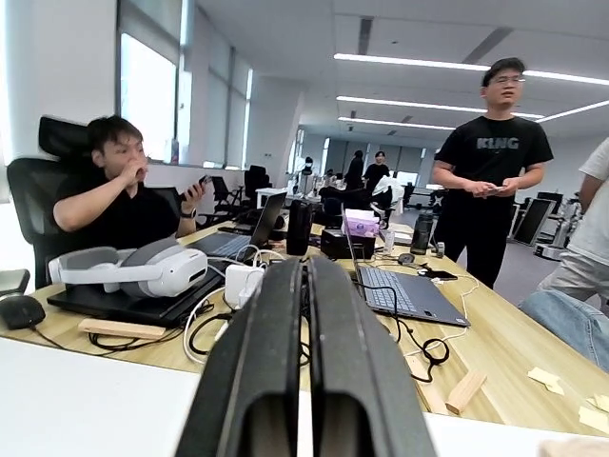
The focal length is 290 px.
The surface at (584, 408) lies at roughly 445 millimeters from the camera.
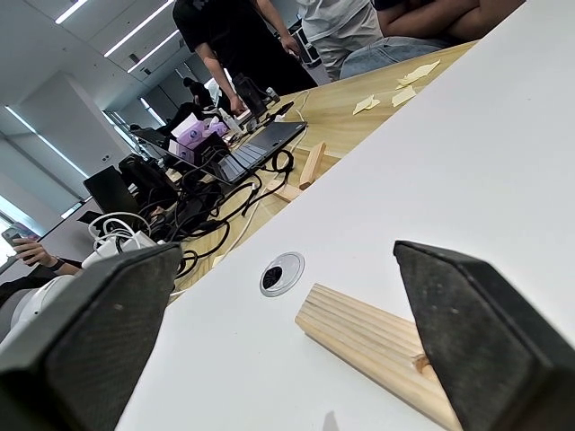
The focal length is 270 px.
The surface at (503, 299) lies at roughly 57 millimeters from the camera.
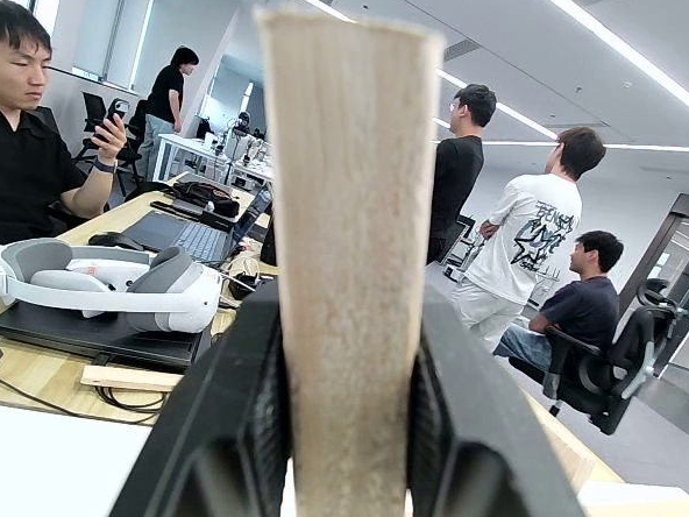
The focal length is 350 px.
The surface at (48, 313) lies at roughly 502 millimeters from the camera.
